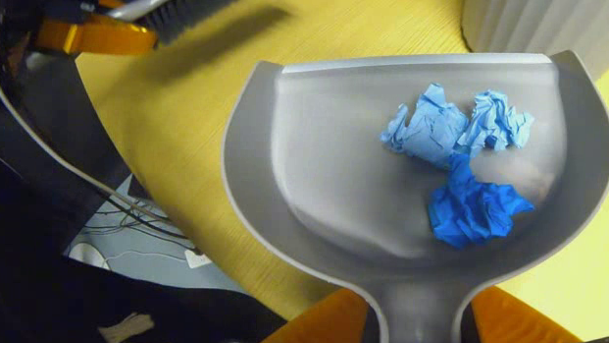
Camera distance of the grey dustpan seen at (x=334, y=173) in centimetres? About 18.1 centimetres
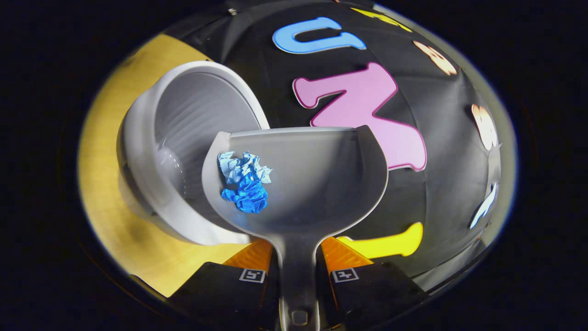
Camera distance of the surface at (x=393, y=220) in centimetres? About 31.5 centimetres
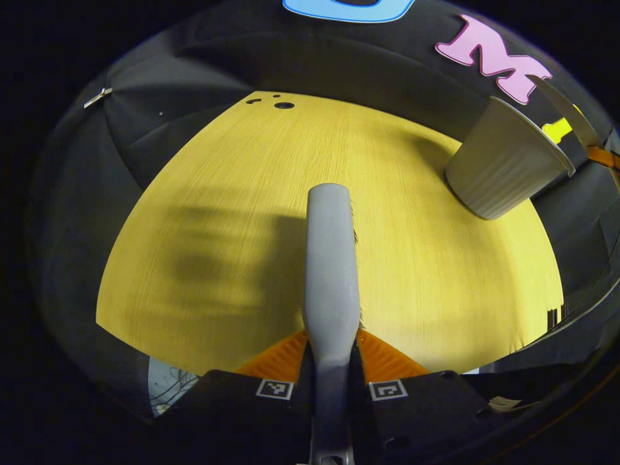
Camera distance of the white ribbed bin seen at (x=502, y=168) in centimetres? About 22.4 centimetres
